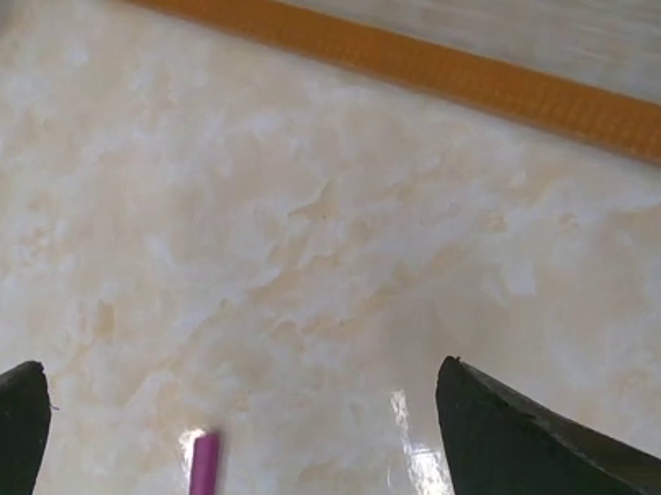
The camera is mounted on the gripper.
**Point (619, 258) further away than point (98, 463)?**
no

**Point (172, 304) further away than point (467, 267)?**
yes

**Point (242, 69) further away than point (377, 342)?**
yes

